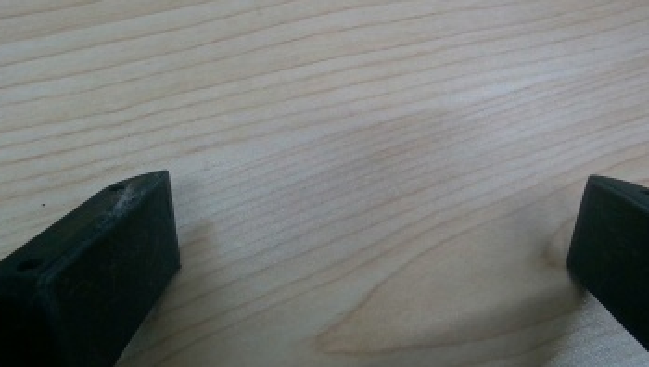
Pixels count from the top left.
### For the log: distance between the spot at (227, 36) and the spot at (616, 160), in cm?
11.8

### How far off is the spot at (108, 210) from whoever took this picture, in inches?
2.8

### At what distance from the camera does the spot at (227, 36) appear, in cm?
12.5

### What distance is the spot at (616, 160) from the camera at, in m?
0.105

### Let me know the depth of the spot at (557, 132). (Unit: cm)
10.9

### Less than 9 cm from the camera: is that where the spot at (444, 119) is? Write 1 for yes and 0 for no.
0

